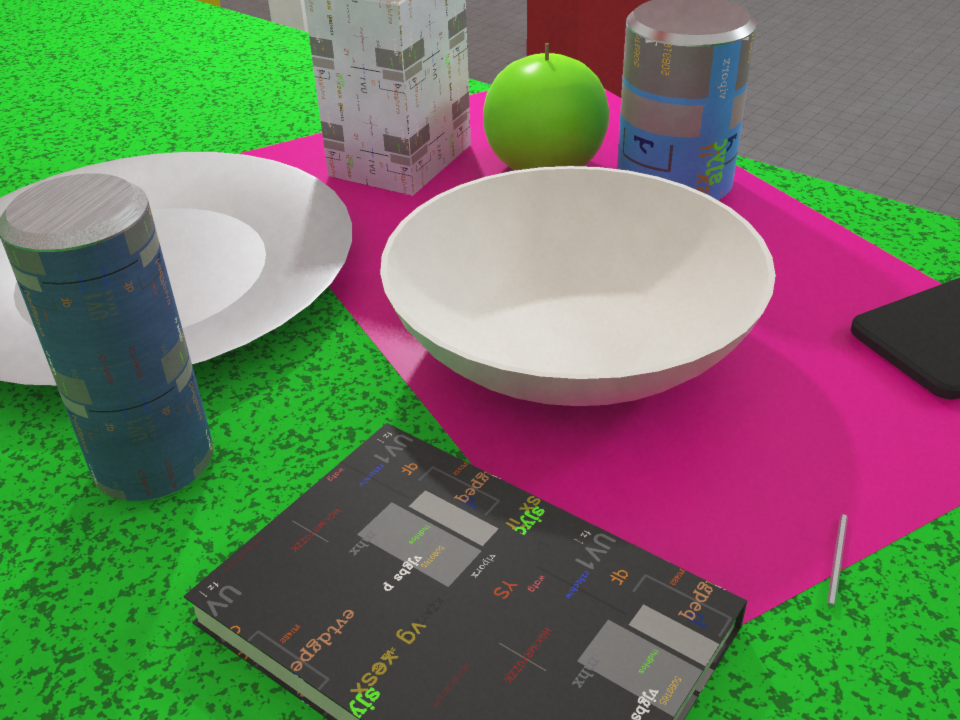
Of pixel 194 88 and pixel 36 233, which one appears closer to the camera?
pixel 36 233

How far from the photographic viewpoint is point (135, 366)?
378 millimetres

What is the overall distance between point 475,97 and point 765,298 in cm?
37.9

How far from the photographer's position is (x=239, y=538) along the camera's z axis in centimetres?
40.6

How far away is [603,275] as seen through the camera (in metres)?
0.540

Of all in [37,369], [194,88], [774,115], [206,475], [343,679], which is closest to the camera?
[343,679]

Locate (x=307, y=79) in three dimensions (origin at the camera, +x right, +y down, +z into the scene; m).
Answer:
(-0.139, -0.226, 0.790)

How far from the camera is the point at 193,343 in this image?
0.491m

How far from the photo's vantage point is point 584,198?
549 mm

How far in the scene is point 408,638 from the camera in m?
0.345

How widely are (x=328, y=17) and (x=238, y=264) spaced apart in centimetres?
15.7

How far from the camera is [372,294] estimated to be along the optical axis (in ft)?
1.784

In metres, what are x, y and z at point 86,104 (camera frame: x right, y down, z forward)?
(-0.307, -0.199, 0.763)

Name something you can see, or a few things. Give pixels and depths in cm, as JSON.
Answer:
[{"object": "bowl", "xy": [577, 282], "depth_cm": 53.9}, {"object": "book", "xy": [461, 601], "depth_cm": 35.7}]

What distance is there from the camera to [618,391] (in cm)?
41.1

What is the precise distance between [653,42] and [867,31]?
2.609 metres

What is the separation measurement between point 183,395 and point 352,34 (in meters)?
0.277

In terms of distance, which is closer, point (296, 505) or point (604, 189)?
point (296, 505)
